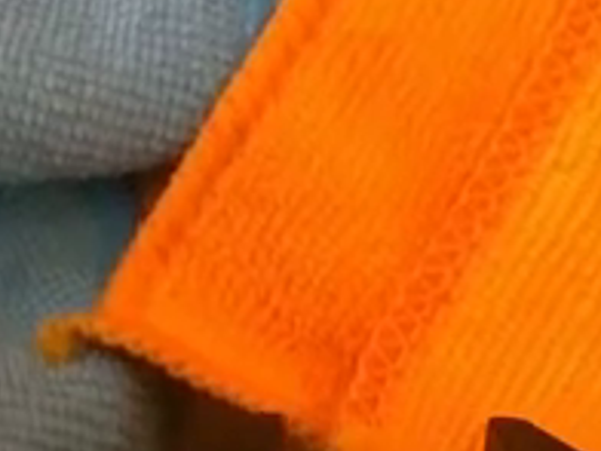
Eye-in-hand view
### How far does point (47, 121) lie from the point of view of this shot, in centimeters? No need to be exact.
About 11 cm.

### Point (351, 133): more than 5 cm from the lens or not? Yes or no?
Yes.

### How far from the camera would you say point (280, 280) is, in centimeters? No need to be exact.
About 11 cm.

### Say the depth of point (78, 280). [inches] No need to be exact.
About 5 in.

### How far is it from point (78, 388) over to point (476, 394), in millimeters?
About 44 mm.

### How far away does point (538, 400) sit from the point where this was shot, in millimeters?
About 112 mm.

